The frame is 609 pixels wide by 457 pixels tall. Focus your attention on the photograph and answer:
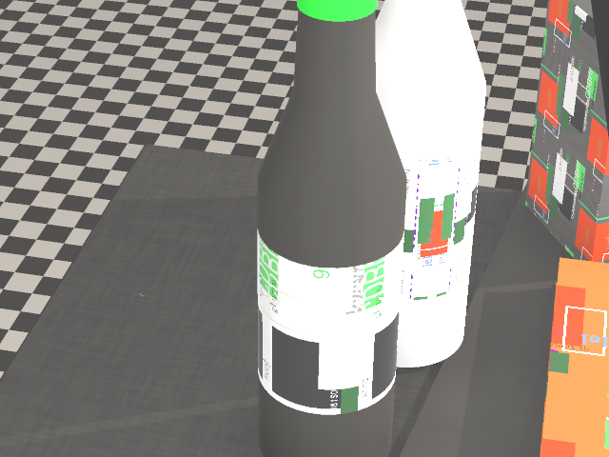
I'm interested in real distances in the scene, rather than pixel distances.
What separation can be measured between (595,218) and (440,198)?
0.132 m

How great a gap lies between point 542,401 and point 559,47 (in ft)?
0.614

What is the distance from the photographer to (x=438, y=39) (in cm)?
62.7

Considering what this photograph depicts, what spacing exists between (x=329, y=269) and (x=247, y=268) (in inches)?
8.00

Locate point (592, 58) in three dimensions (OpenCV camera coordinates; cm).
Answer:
(14.1, -8.3, 73.0)

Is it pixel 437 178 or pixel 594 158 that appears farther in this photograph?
pixel 594 158

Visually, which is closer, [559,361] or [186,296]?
[559,361]

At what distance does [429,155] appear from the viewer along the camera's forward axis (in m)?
0.645

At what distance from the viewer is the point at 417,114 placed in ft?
2.080

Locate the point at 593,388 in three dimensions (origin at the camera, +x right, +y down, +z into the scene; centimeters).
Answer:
(13.1, 7.3, 67.2)

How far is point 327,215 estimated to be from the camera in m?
0.570

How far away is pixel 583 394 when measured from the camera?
26.33 inches

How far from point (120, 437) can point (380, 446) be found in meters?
0.118

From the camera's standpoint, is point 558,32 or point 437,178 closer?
point 437,178

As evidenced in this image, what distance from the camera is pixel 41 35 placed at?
8.511 ft

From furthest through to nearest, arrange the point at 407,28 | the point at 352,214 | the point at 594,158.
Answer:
the point at 594,158, the point at 407,28, the point at 352,214

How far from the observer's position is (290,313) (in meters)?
0.601

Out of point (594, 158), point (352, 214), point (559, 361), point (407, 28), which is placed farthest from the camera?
point (594, 158)

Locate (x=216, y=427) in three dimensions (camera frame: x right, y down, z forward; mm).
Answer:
(-40, 90, 677)

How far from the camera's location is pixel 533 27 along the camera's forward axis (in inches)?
104.26

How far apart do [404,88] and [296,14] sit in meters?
2.072

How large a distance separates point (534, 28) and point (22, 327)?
117.6 cm

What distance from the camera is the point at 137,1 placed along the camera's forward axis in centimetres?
271.6
